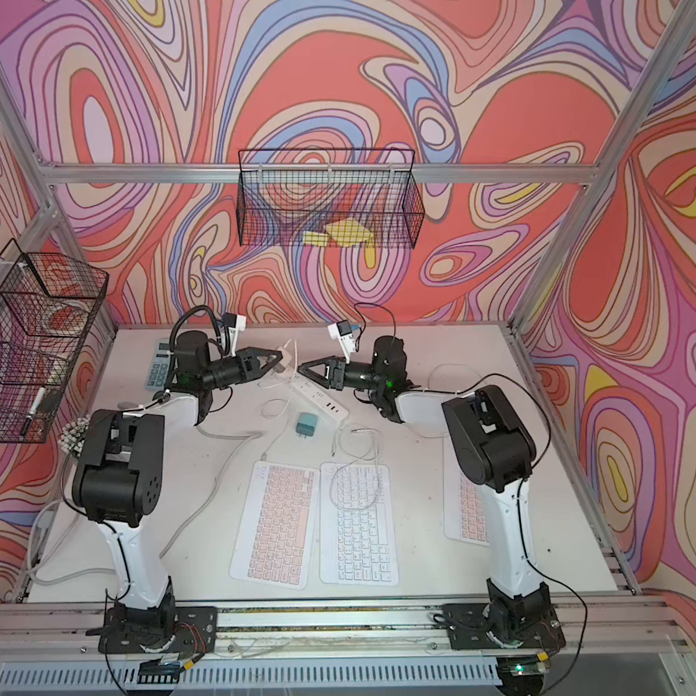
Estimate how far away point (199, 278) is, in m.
1.149
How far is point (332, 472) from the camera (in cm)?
93.6
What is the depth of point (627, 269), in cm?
85.3
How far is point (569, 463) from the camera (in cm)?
99.4
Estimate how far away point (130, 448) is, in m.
0.576
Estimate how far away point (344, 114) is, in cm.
86.1
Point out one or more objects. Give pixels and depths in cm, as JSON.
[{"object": "teal USB charger", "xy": [306, 424], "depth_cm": 99.9}, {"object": "yellow sticky notes", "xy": [345, 232], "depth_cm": 93.3}]
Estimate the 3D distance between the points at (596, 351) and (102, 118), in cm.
115.0
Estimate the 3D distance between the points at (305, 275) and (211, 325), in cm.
39.2
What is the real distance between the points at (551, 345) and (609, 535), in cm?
46.6
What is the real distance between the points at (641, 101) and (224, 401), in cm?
97.9
